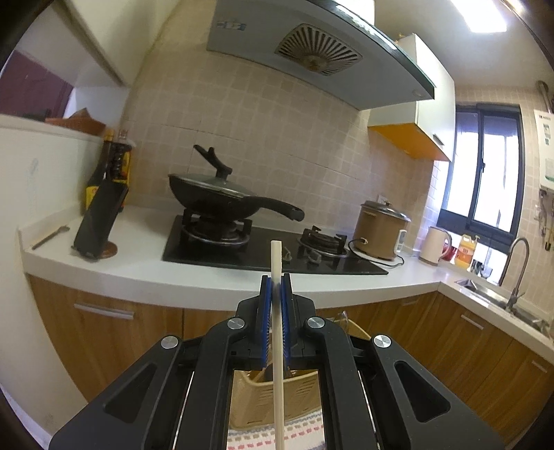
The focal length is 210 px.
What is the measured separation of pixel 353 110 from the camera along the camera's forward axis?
1017mm

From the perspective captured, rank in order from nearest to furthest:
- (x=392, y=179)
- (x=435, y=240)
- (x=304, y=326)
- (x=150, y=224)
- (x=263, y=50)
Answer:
(x=304, y=326), (x=150, y=224), (x=263, y=50), (x=435, y=240), (x=392, y=179)

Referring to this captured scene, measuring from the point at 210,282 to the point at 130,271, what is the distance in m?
0.156

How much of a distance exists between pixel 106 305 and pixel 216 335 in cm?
39.8

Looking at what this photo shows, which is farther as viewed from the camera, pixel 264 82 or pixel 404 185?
pixel 404 185

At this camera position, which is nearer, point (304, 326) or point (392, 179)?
point (304, 326)

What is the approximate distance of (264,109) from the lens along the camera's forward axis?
2.807 feet

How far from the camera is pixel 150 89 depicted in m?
0.640

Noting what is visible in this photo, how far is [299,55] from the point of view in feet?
2.200

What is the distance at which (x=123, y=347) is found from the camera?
0.334 m

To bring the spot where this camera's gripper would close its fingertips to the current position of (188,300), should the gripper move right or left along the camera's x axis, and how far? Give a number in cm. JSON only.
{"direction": "left", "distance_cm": 16.0}

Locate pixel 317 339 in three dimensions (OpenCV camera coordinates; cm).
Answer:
(1.6, 4.1, 7.2)

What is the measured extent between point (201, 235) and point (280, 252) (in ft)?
1.645

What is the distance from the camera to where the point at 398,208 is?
1.358 meters

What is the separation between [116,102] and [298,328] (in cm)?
100.7

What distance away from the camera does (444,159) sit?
1.009 m

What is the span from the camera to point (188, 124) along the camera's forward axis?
0.760m

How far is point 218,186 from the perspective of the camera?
0.500 m

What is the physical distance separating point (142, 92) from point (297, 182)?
0.855 m

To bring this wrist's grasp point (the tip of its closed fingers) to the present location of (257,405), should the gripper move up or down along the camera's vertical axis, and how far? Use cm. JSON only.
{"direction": "down", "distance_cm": 15.7}

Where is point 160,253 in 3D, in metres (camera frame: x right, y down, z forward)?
(-0.259, 0.054, 0.426)

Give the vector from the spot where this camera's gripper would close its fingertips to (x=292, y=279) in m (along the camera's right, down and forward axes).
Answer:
(0.039, 0.082, 0.361)

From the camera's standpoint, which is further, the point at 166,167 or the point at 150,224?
the point at 166,167

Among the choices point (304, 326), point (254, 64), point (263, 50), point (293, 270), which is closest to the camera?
point (304, 326)

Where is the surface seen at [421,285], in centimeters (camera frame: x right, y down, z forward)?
(56.6, 21.6, 67.2)

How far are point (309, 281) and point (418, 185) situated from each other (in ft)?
4.180

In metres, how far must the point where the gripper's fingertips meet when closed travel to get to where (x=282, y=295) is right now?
0.028
